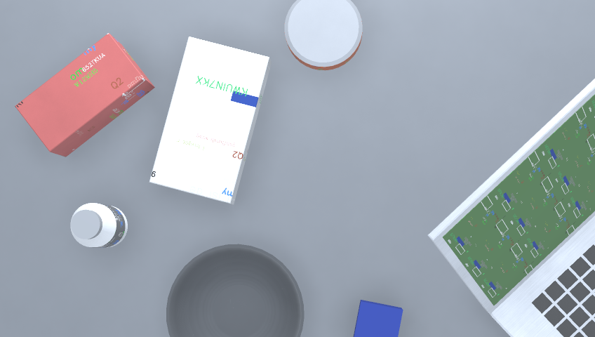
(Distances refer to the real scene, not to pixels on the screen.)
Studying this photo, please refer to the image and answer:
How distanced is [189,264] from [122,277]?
0.328 feet

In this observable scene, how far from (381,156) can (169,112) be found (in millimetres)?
237

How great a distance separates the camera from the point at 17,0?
137.2cm

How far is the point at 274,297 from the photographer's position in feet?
4.37

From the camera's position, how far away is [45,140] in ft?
4.21

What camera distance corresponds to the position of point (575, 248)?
1316 millimetres

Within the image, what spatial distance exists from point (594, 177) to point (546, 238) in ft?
0.27

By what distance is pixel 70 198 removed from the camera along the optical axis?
4.444 ft

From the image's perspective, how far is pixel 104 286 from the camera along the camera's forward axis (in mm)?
1346

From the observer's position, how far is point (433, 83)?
1.35 metres

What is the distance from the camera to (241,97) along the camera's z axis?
4.309ft

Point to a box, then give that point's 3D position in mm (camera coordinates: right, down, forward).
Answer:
[85, 96], at (-224, -76, 1285)

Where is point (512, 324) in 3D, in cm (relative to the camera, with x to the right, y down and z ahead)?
(23.2, 16.8, 131.3)

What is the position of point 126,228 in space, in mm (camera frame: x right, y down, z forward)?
(-189, 66, 1344)

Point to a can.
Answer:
(323, 32)

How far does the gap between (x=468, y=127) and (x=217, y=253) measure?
0.31 m
